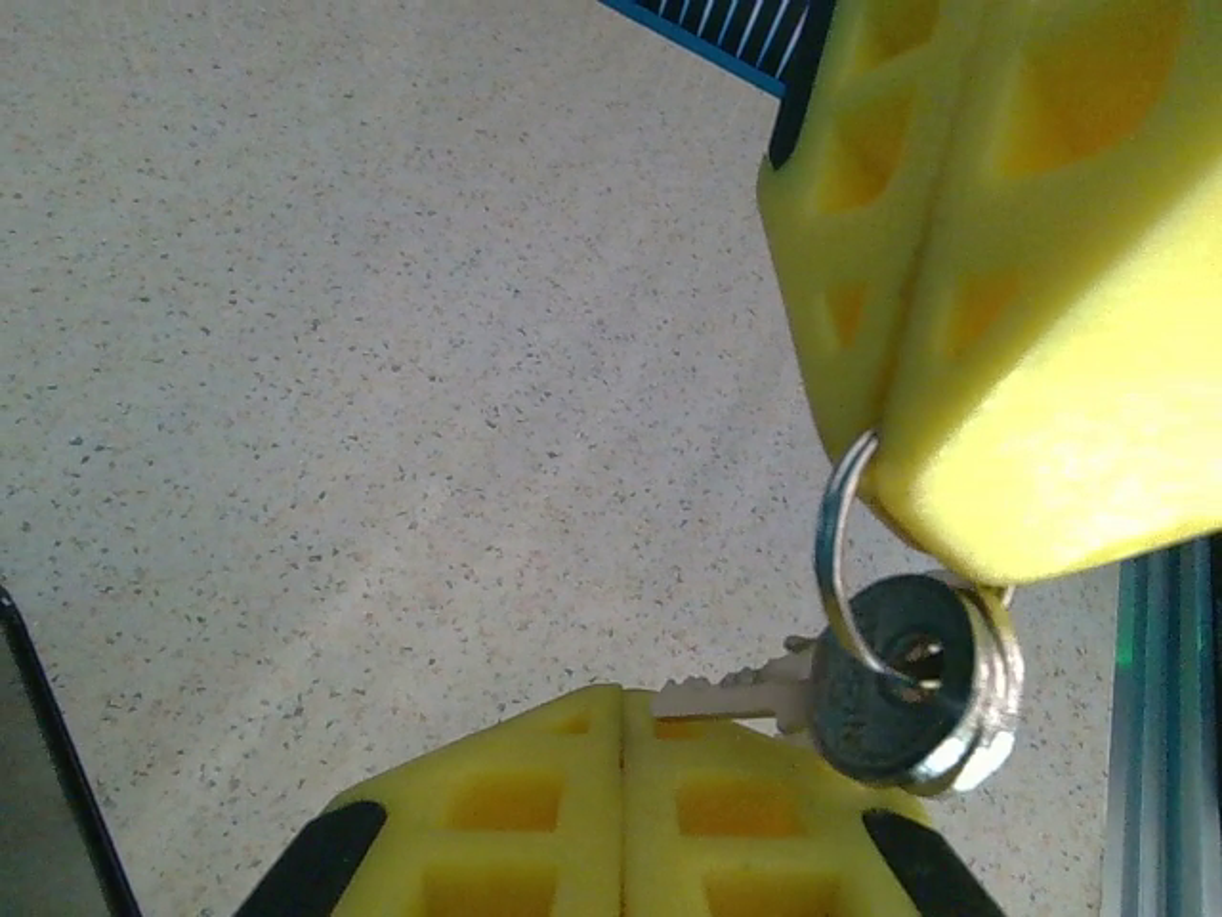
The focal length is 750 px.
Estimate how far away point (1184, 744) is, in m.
0.348
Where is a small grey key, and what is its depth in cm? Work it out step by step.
Pixel: (888, 730)
Opposite edges: (907, 787), (913, 575)
Size in pixels = √((913 − 907)² + (787 − 575)²) = 212 px
Physical size ≈ 1.6 cm
Distance = focal length × physical size ÷ size in pixels = 750 × 1.6 ÷ 212 = 5.7 cm
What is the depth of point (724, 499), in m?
0.357
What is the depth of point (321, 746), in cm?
25.8
